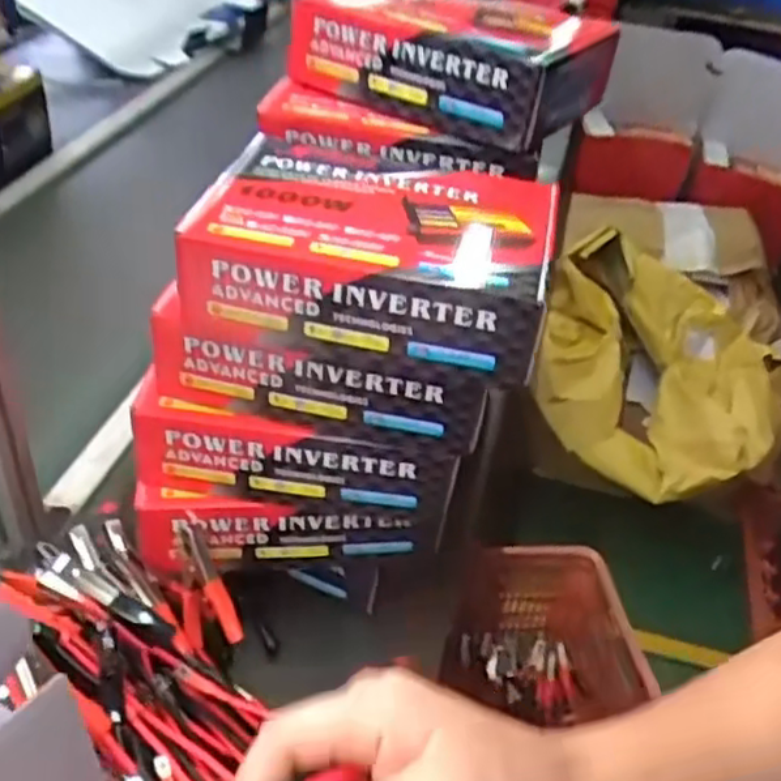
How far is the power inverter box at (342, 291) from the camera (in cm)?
68.4
